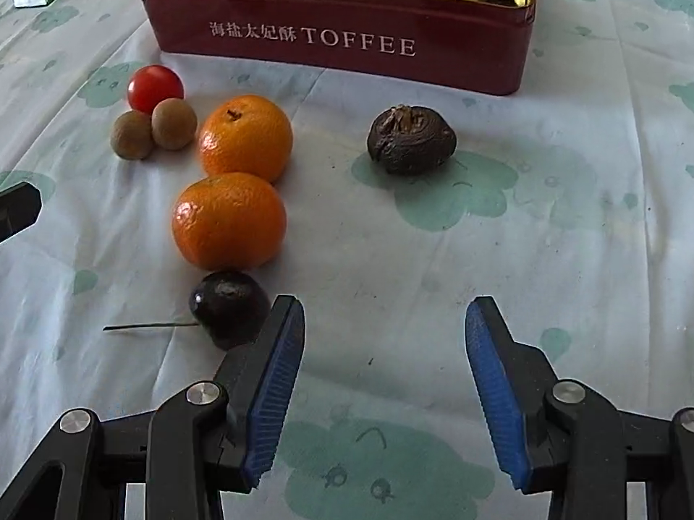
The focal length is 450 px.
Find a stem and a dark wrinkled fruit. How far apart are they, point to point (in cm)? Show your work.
Stem: at (151, 325), depth ~ 15.0 cm
Dark wrinkled fruit: at (412, 140), depth ~ 17.9 cm
Difference across the image ~ 12.4 cm
Depth difference = 17.9 - 15.0 = 2.9 cm
Total distance = sqrt(difference across the image**2 + depth difference**2) = sqrt(12.4**2 + 2.9**2) = 12.7 cm
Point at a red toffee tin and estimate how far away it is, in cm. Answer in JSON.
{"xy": [343, 50], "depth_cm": 22.7}
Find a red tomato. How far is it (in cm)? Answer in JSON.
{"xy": [155, 87], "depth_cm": 20.2}
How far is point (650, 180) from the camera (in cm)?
18.7
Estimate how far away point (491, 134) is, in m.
0.206
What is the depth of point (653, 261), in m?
0.161
